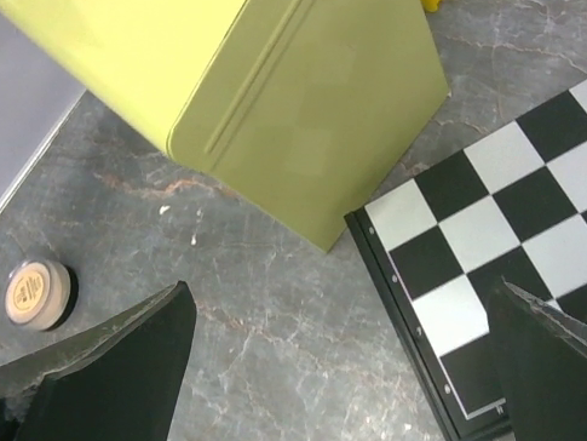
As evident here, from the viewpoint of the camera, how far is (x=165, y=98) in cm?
23.5

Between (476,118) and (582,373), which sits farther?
(476,118)

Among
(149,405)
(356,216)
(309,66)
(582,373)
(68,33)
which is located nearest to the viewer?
(582,373)

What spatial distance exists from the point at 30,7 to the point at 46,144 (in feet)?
0.95

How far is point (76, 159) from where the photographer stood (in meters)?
0.54

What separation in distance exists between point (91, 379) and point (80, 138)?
500 millimetres

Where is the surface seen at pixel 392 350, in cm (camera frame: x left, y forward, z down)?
(-6.5, 33.6, 8.5)

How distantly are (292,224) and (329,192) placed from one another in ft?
0.11

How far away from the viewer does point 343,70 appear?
28.1cm

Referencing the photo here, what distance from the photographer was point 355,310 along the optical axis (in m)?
0.36

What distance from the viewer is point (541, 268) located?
0.28 meters

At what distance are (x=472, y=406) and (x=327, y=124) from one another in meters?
0.17

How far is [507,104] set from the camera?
0.35 metres

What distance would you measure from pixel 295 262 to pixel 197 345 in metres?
0.10

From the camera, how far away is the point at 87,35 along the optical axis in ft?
0.90

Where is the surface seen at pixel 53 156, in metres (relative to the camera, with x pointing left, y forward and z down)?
(0.241, 0.557, -0.064)

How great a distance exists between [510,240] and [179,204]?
0.28m

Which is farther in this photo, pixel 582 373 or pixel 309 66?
pixel 309 66

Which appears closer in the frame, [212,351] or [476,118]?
[476,118]

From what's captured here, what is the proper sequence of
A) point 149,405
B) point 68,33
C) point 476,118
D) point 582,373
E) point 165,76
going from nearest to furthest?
point 582,373
point 149,405
point 165,76
point 68,33
point 476,118

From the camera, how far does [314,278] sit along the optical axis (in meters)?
0.38

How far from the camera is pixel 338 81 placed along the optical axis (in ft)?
0.93

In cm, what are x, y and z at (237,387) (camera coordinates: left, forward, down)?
(3.9, 37.9, 12.0)
